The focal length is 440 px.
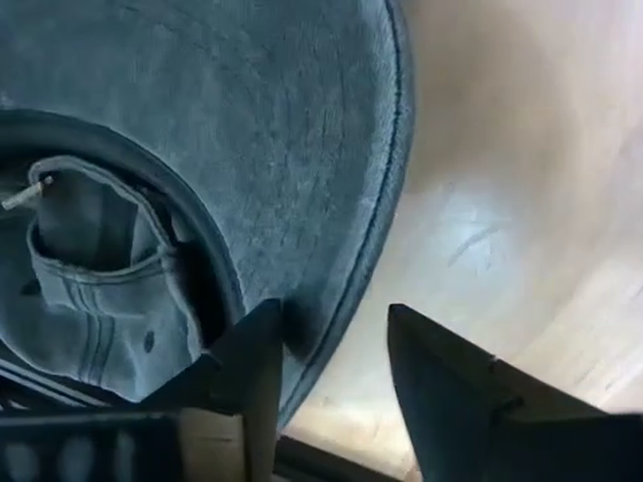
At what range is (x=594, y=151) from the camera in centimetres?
10.4

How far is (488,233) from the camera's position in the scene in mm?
125

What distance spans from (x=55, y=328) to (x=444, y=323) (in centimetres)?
15.4

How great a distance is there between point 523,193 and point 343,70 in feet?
0.184

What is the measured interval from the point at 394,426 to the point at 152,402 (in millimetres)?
160

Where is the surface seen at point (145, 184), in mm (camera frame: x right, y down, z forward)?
(-59, -19, 141)

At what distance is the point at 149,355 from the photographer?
167mm

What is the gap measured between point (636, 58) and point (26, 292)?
0.210m

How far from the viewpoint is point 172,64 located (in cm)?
12.0

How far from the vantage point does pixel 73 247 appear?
15.7cm

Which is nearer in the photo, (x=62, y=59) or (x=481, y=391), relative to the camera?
(x=481, y=391)

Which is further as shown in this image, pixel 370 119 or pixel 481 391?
pixel 370 119

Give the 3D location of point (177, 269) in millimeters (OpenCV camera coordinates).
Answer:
(-49, 10, 144)

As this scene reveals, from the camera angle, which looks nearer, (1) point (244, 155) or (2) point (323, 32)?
(2) point (323, 32)

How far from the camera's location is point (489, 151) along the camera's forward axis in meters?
0.111

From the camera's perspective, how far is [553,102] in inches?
3.94

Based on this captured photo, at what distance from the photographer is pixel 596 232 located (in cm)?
11.6
